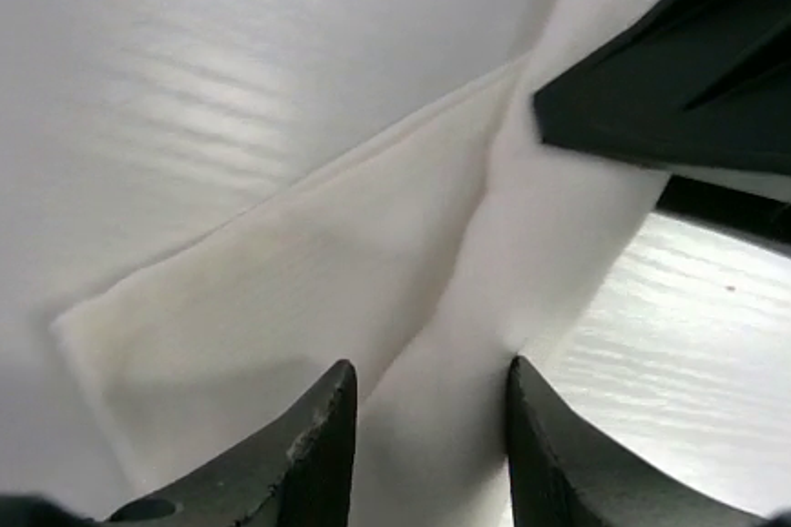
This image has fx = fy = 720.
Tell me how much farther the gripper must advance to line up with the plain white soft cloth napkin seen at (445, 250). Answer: The plain white soft cloth napkin seen at (445, 250): 3.5 centimetres.
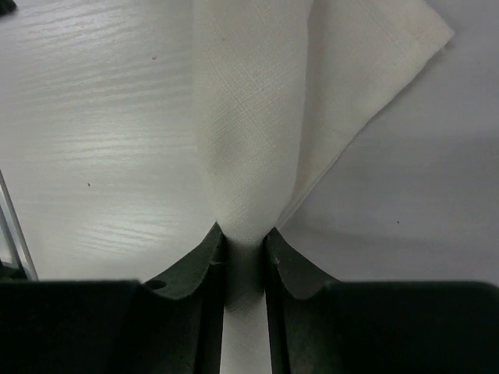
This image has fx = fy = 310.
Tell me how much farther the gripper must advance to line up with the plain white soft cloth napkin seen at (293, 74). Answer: The plain white soft cloth napkin seen at (293, 74): 2.3 centimetres.
